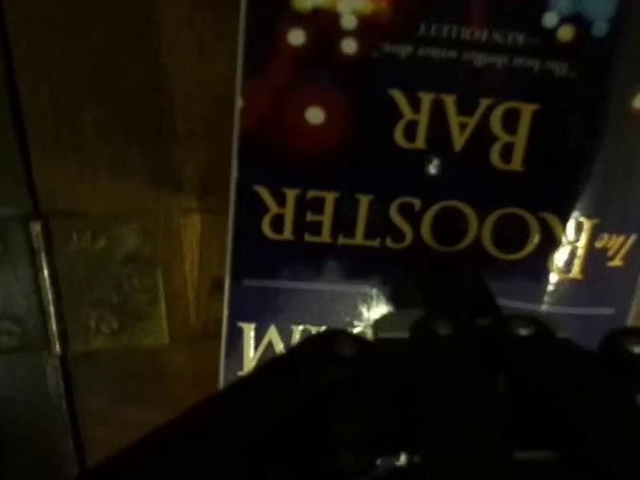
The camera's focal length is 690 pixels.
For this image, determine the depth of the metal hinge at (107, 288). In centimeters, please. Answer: 19.7 cm.
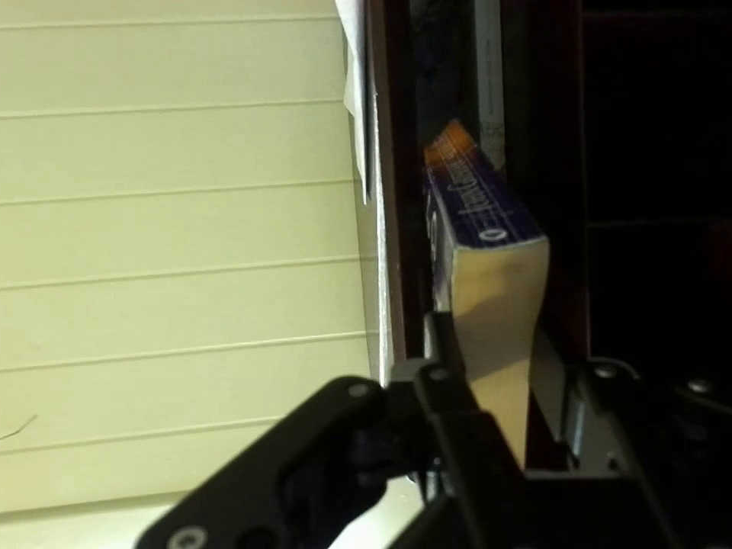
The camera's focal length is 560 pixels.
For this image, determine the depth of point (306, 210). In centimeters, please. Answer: 59.3 cm.
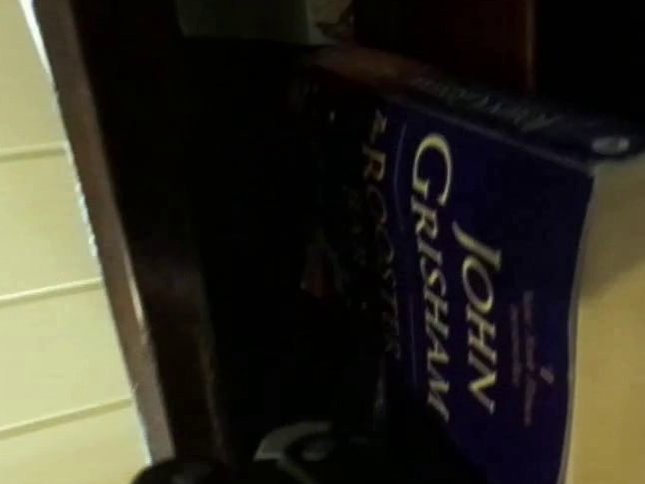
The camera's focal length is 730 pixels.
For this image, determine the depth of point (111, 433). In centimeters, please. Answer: 50.3 cm.
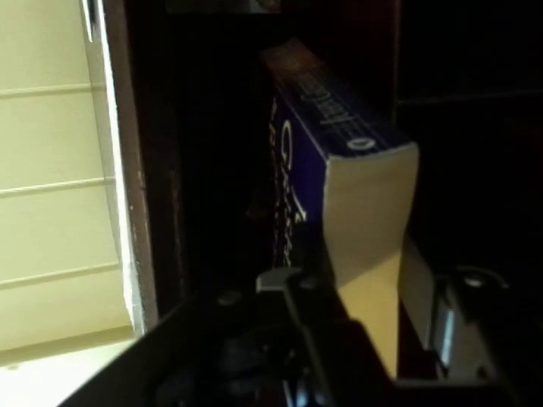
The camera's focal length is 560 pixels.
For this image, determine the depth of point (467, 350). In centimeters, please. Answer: 11.3 cm.
